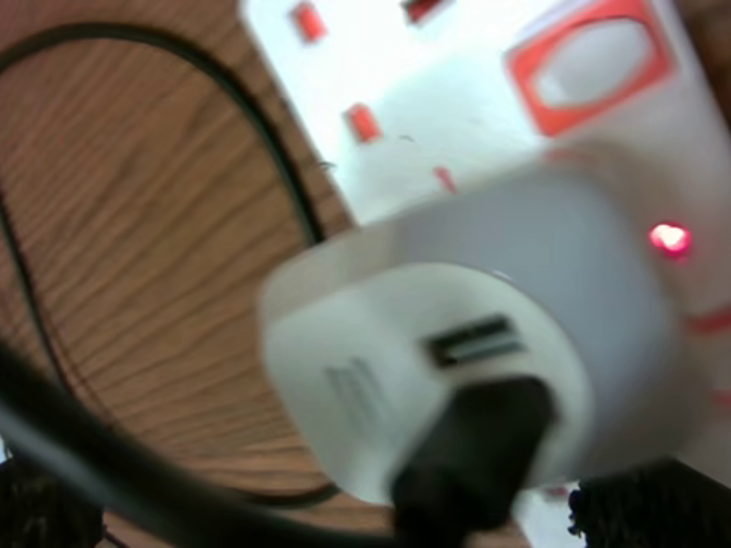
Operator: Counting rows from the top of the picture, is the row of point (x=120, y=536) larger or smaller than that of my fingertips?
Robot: larger
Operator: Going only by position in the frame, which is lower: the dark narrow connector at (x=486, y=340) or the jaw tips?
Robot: the jaw tips
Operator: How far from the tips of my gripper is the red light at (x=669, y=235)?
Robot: 67 mm
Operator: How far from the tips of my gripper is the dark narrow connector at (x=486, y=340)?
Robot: 45 mm
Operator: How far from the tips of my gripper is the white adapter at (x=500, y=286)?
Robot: 51 mm
